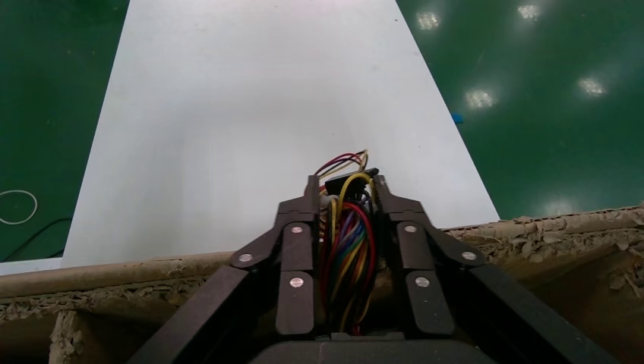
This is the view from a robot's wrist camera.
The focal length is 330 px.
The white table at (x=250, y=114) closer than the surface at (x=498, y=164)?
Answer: yes
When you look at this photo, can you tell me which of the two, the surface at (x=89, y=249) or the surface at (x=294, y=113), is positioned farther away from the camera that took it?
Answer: the surface at (x=294, y=113)
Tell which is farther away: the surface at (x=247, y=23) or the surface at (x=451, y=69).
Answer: the surface at (x=451, y=69)
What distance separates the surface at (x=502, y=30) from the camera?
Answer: roughly 1834mm
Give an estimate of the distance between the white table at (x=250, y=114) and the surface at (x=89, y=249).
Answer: roughly 299mm
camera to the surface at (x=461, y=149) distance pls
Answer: roughly 537mm
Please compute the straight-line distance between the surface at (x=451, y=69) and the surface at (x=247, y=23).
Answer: roughly 1271mm
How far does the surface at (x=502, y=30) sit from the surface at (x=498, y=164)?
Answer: roughly 949mm
